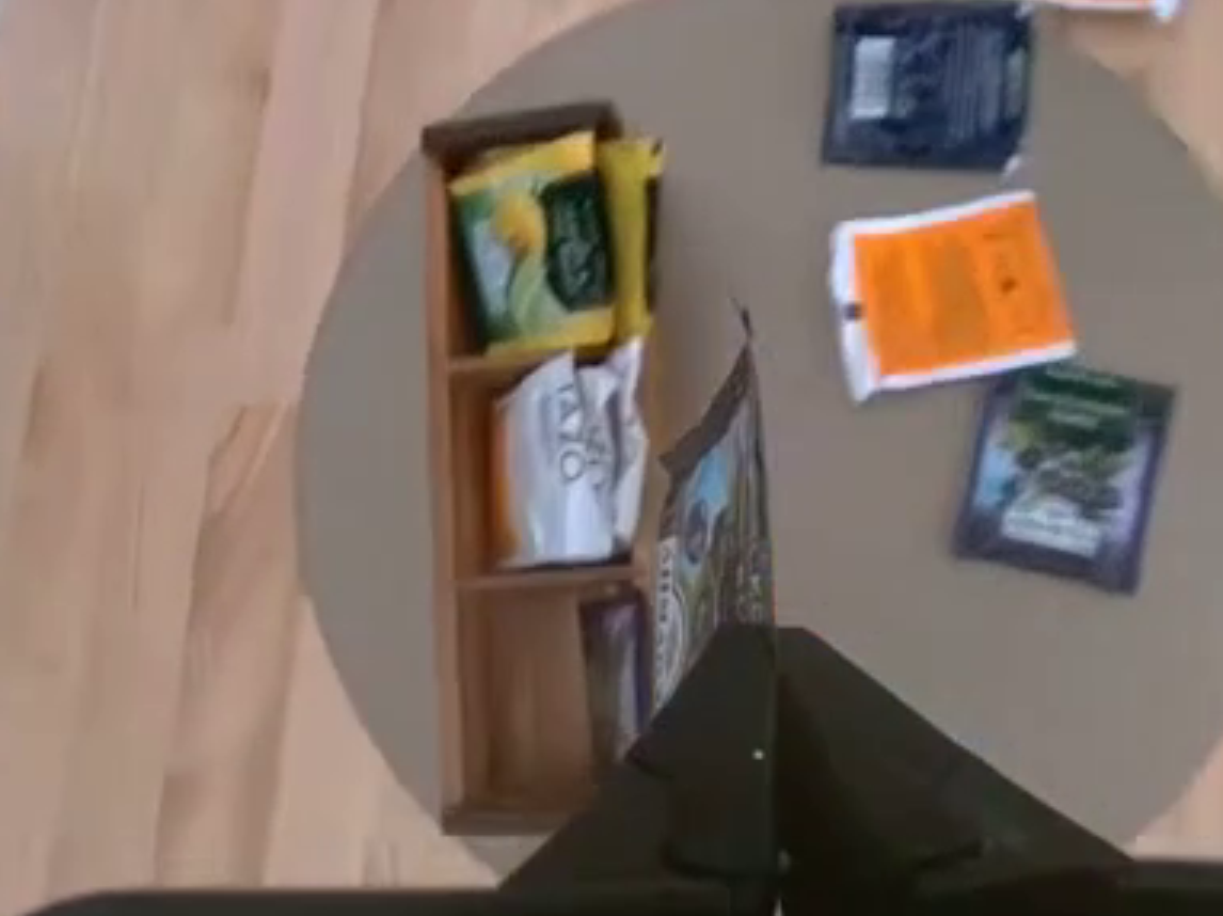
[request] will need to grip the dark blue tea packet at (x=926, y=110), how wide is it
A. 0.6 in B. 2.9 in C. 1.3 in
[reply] B.
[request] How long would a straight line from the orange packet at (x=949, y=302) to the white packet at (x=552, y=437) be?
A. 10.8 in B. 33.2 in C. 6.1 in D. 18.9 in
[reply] C.
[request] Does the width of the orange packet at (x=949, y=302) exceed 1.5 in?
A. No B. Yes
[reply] B.
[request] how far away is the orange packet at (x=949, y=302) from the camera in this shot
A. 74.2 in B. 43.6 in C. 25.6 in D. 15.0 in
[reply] D.
